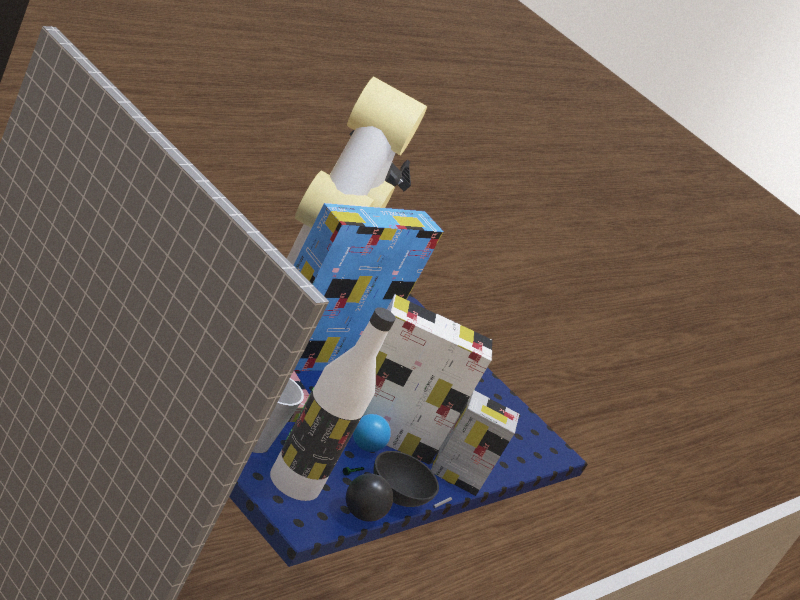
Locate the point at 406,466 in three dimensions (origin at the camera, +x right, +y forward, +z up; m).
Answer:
(0.010, 2.140, -0.248)

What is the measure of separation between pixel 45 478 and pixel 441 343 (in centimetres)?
60.2

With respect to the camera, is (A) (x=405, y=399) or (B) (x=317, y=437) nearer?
(B) (x=317, y=437)

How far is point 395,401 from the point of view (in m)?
2.166

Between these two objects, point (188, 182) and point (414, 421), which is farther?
point (414, 421)

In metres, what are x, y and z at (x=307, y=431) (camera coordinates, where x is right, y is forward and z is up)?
(-0.125, 1.948, -0.178)

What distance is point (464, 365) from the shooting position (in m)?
2.127

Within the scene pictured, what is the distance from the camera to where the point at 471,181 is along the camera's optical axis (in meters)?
5.075

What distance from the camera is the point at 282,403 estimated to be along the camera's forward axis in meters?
1.987

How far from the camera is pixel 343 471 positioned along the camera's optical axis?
2092 millimetres

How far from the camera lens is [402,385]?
2.152 meters

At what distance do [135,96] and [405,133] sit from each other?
91.30 inches

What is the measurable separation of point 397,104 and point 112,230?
695 millimetres

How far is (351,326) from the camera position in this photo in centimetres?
226.6

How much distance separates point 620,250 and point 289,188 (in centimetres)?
138.6

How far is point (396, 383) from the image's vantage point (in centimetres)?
215.2

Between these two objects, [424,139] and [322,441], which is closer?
[322,441]

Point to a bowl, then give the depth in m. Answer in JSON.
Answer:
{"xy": [406, 478], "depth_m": 2.137}
